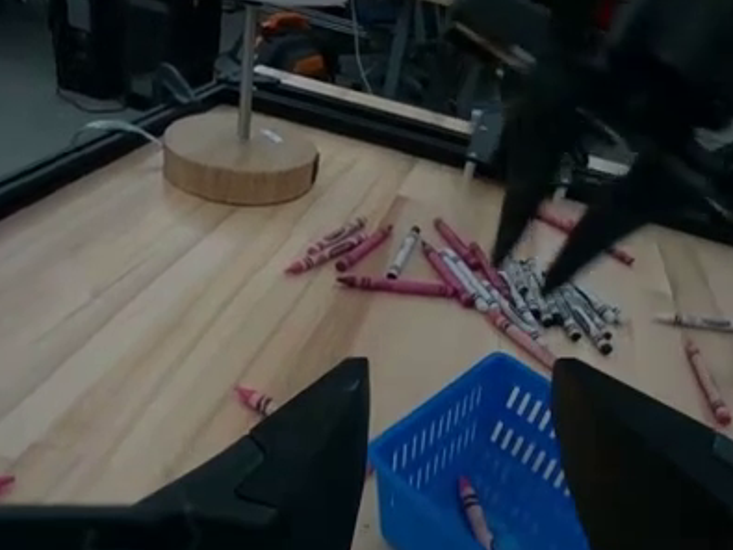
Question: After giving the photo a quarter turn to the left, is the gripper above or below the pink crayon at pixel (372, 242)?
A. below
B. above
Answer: B

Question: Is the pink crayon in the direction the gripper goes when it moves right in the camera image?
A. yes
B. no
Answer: B

